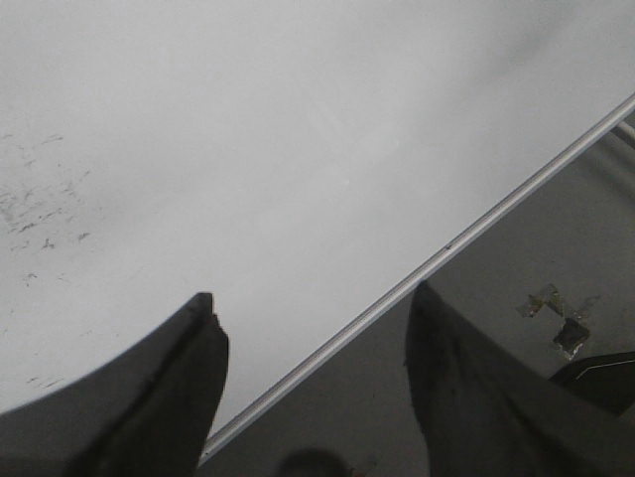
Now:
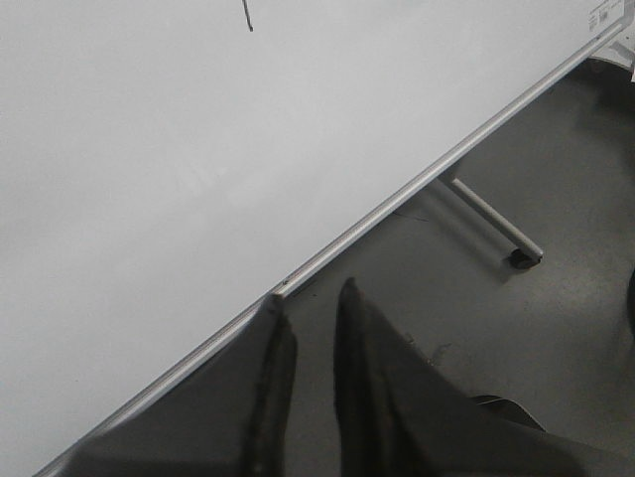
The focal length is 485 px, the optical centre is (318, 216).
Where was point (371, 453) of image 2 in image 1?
on the gripper
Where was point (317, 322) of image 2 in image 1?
[451, 272]
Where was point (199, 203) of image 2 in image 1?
[370, 175]
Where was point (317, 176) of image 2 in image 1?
[483, 138]
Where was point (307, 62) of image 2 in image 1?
[478, 17]
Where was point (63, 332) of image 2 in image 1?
[258, 297]
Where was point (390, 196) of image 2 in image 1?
[560, 151]
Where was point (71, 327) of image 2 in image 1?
[265, 293]
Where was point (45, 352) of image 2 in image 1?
[245, 314]
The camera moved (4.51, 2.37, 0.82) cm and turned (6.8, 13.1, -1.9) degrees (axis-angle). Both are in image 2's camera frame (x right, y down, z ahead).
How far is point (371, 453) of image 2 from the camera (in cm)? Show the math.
Match in image 1: it moves with the camera, so can't triangulate
Depth: about 8.0 cm
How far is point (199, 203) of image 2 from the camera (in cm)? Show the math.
Match in image 1: (370, 175)
Lens distortion: small
With the camera's turn undone = (370, 175) rotated by (-6.8, -13.1, 1.9) degrees = (259, 233)
Disparity in x = 259 - 199 = 60 px
Pixels from centre = 259 - 318 = -59 px
Depth = (focal length * move right - pixels from centre * move ahead) / disparity = (485 * 4.51 - (-59) * 0.82) / 60 = (2187.35 - (-48.38)) / 60 = 2235.73 / 60 = 37.3 cm
